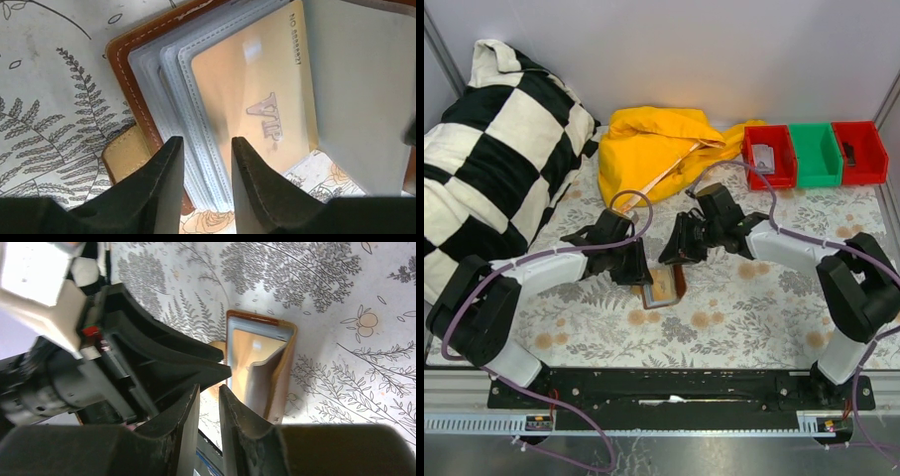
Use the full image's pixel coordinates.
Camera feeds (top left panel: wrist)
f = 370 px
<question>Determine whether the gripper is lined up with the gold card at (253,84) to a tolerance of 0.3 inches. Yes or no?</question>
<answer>no</answer>
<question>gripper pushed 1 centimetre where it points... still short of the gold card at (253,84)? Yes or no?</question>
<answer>yes</answer>
